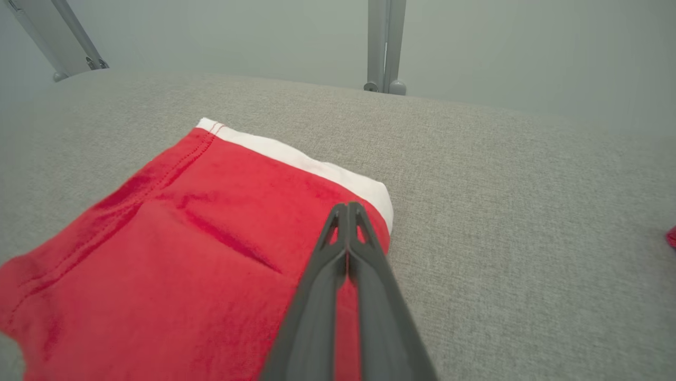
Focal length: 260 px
The spot at pixel column 69, row 124 and the spot at pixel column 123, row 17: distance? (in metres) 0.605
What depth would a depth sensor at the camera report for the spot at pixel column 69, row 124? (in metres) 0.297
If I'm looking through this camera, how far away is the spot at pixel column 90, row 54? (in metres) 0.811
What's the range from the camera to the spot at pixel column 454, row 166? (in metres) 0.208
Compare the depth of the spot at pixel column 188, row 55 and the spot at pixel column 73, row 282. Which is farther? spot at pixel column 188, row 55
